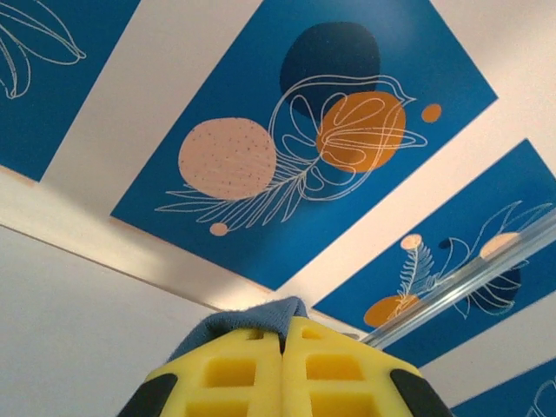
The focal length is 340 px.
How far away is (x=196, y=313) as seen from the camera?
2.584 feet

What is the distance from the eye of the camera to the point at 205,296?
81.2 cm

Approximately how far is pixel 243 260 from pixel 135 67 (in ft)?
1.42

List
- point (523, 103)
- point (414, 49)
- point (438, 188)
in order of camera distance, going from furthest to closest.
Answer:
point (438, 188) → point (523, 103) → point (414, 49)

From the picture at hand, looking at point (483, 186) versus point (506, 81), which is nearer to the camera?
point (506, 81)

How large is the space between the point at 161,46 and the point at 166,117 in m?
0.11

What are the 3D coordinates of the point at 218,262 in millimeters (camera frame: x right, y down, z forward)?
(-131, 120, 749)

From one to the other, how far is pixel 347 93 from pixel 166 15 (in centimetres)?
28.9

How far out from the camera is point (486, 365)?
2.579 ft

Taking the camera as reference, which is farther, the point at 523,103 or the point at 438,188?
the point at 438,188

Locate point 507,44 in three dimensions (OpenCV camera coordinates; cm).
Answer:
(36.6, -26.0, 53.9)

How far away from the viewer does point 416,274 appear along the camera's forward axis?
0.87 metres

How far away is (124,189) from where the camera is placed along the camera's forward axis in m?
0.61

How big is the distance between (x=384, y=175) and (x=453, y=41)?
25.0 centimetres

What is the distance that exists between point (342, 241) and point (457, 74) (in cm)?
38.7

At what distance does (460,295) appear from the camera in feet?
2.93

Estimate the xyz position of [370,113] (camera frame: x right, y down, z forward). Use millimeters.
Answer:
(157, -161, 580)

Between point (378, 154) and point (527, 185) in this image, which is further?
point (527, 185)

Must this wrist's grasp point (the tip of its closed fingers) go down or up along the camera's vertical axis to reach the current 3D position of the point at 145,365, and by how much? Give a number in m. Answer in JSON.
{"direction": "down", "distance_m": 0.255}

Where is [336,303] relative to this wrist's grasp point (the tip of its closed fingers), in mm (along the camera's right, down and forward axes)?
(152, 217, 805)

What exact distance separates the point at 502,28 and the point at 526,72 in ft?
0.33

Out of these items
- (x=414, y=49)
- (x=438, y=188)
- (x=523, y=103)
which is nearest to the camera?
(x=414, y=49)

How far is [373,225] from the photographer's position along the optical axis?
0.74m

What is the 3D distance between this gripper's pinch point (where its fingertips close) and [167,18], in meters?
0.49

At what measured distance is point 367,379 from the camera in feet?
0.20

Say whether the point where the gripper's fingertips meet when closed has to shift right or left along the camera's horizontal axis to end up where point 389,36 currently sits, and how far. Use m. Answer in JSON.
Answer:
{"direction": "right", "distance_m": 0.165}

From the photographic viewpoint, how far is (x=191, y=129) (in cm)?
55.6
